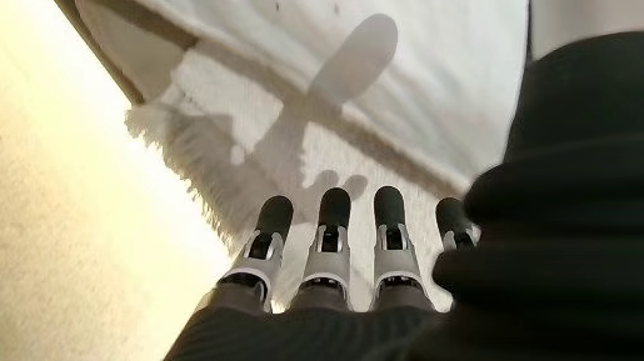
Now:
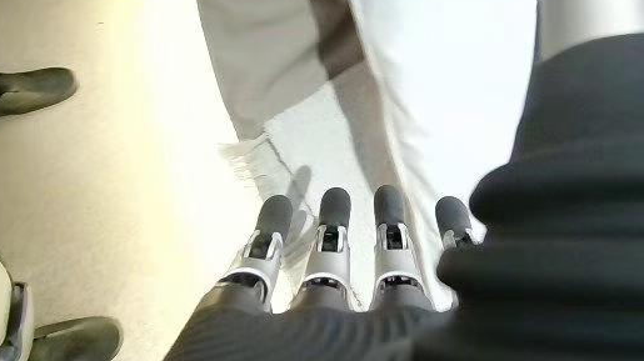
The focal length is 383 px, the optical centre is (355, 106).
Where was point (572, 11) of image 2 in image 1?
on the gripper
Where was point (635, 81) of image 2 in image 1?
on the gripper
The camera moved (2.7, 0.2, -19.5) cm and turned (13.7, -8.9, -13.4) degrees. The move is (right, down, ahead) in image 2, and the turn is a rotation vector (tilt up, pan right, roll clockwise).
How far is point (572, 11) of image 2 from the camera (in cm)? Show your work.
In image 1: it moves with the camera, so can't triangulate
Depth ~ 6.0 cm
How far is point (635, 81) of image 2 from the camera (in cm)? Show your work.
In image 1: it moves with the camera, so can't triangulate
Depth ~ 5.1 cm
